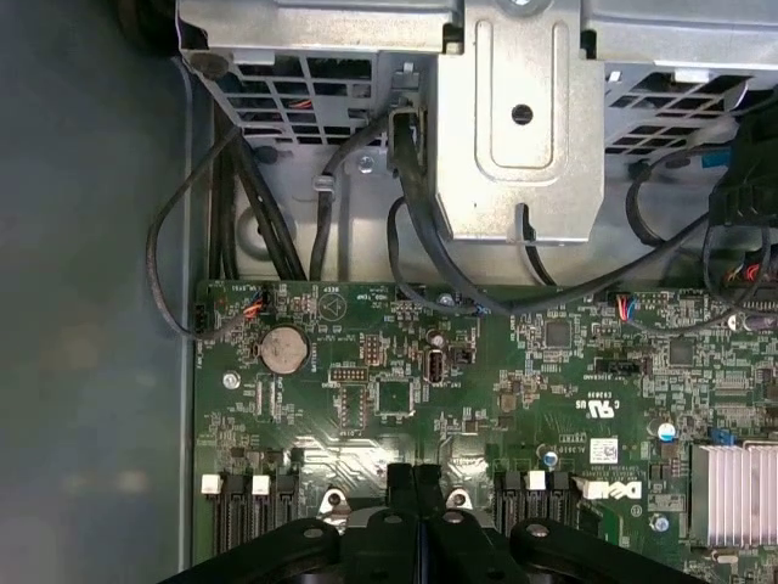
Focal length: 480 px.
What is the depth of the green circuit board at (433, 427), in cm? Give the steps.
Actual size ≈ 23.4 cm
Edges: (195, 418), (710, 439)
Apparent size = sqrt((710 - 195)^2 + (439 - 418)^2) = 515 px
Distance from the camera = focal length * actual size / apparent size = 480 * 23.4 / 515 = 21.8 cm
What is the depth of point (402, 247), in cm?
23.0
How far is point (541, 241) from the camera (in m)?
0.14
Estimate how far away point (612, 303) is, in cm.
20.6
